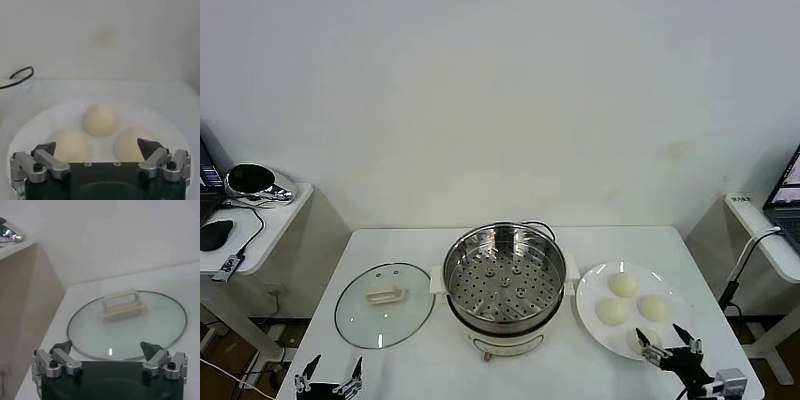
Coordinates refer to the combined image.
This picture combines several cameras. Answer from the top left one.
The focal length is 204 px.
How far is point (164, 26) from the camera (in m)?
0.59
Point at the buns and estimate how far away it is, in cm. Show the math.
Location: (101, 118)
Opposite edges: (84, 112), (118, 129)
Span in the image = √((118 − 84)² + (129 − 112)²) = 38 px
True span ≈ 8.3 cm
Depth = focal length × true span / span in the image = 204 × 8.3 / 38 = 44.6 cm
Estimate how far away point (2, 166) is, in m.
0.36
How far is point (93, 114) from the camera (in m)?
0.45
